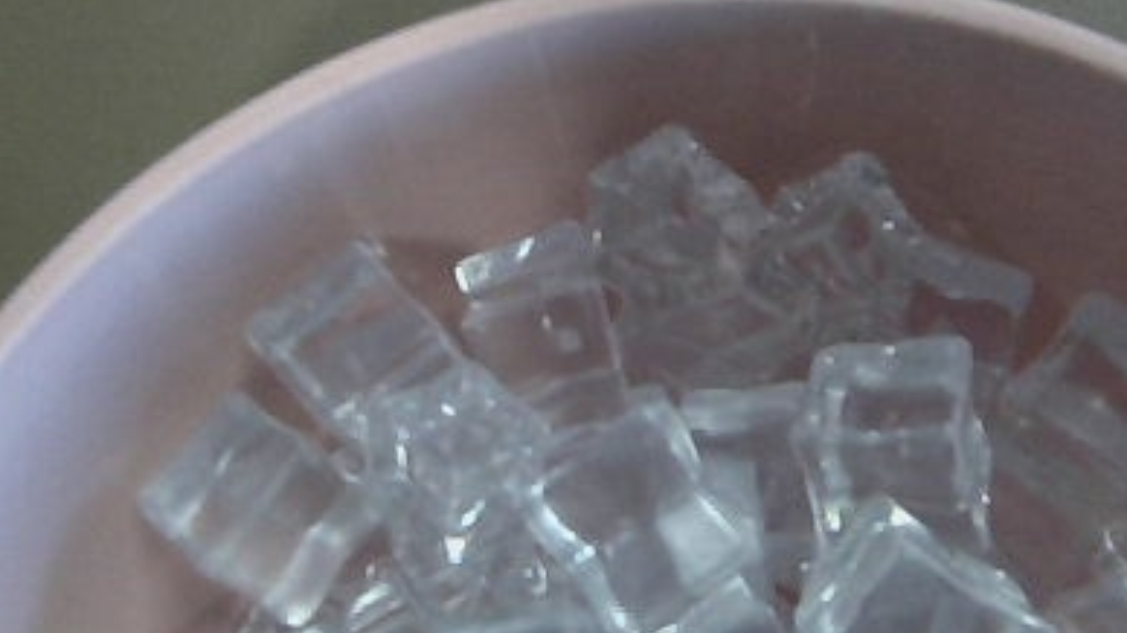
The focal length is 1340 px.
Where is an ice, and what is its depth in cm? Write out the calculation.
Pixel: (259, 509)
Edge pixels: (181, 450), (339, 572)
Span in the image = √((339 - 181)² + (572 - 450)²) = 200 px
True span ≈ 2.8 cm
Depth = focal length · true span / span in the image = 1340 · 2.8 / 200 = 18.8 cm
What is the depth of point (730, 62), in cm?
15.8
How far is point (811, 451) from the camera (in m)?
0.182
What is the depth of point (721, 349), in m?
0.187
